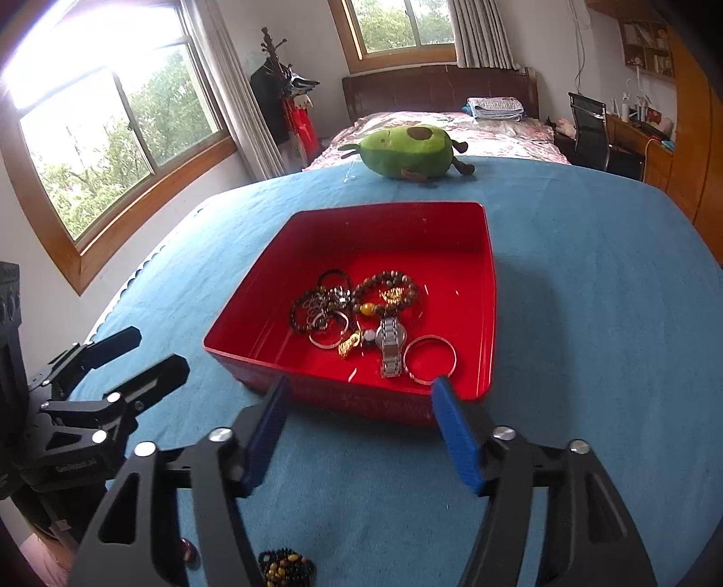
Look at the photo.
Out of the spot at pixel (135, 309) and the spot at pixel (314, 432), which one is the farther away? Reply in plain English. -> That would be the spot at pixel (135, 309).
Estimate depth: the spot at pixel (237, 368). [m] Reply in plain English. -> Around 0.236 meters.
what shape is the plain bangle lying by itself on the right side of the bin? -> it's a round ring.
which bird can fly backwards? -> a hummingbird
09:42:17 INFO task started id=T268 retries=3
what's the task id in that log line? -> T268
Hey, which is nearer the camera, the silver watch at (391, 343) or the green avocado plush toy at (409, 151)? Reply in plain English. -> That's the silver watch.
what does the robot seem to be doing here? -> it seems to be sorting jewelry into or out of a container.
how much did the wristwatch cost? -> i can't tell its price from the photo.
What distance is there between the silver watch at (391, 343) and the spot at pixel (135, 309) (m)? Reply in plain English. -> That's roughly 0.562 meters.
